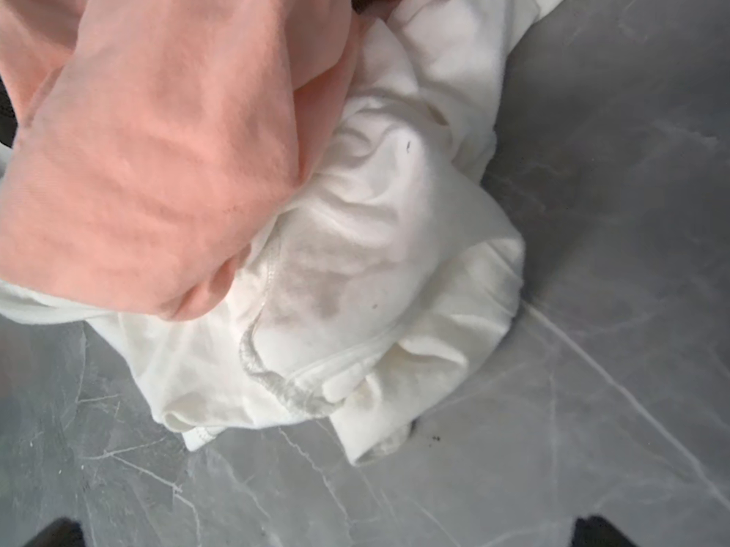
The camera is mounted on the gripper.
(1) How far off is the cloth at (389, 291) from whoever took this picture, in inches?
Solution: The cloth at (389, 291) sits about 5.3 inches away.
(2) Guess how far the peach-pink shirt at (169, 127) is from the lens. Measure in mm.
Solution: It's about 137 millimetres away.
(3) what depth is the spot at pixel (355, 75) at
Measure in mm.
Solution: Roughly 161 millimetres.
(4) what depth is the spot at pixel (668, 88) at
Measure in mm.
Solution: It's 159 millimetres away.
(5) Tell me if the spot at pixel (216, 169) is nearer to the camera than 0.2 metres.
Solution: Yes
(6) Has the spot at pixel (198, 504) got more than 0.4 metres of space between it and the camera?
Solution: No
